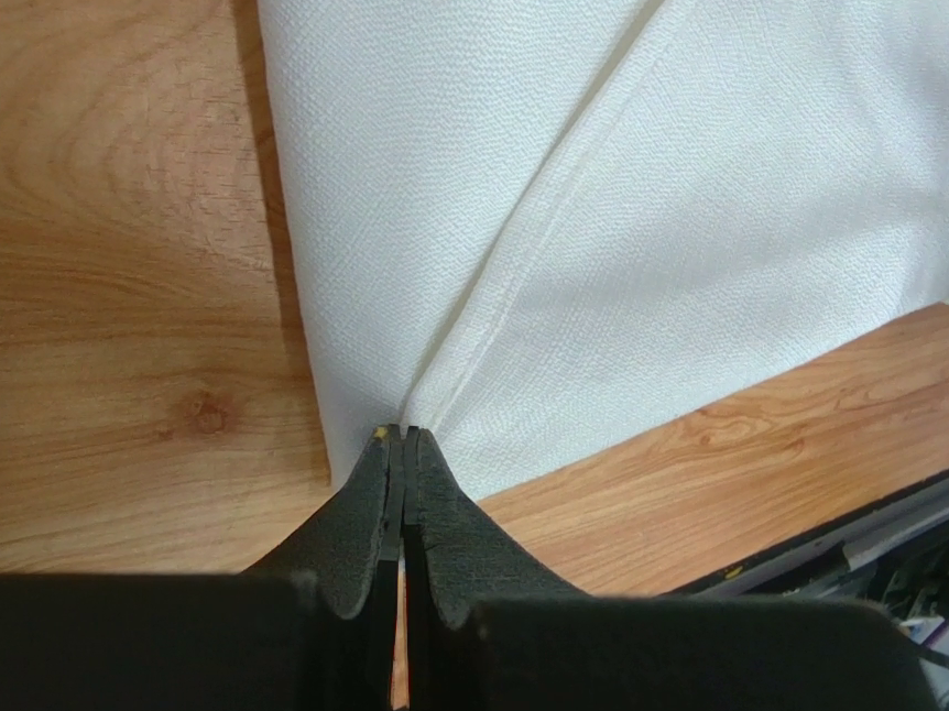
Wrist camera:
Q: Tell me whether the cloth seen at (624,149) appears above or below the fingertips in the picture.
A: Above
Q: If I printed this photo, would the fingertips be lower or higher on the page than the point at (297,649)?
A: Higher
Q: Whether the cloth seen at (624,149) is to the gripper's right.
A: Yes
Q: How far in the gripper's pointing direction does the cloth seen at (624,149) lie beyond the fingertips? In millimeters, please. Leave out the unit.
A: 66
